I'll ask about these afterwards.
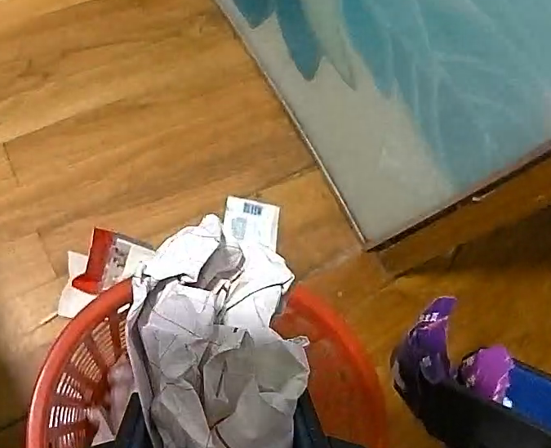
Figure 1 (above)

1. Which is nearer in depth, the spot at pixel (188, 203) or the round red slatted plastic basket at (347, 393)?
round red slatted plastic basket at (347, 393)
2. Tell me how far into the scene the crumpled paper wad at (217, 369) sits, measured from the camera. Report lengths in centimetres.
11.5
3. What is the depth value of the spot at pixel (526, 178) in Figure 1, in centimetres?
49.6
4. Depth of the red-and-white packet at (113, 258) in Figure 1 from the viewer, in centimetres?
58.6
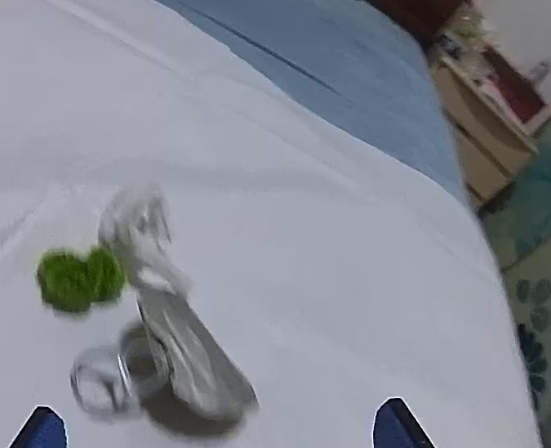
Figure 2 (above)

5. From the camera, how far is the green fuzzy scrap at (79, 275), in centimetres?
17.6
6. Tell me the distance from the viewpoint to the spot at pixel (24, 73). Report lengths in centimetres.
27.7
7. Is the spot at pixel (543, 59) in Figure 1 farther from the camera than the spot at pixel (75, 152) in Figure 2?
yes
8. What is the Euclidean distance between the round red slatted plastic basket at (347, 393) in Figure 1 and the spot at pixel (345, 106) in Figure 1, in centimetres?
40.2
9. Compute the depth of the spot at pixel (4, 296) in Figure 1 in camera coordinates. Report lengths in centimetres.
55.1
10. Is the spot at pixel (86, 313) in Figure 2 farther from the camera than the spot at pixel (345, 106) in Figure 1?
no
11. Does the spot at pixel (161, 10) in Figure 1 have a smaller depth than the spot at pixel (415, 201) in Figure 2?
no
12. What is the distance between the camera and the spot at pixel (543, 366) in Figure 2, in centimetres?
116.6
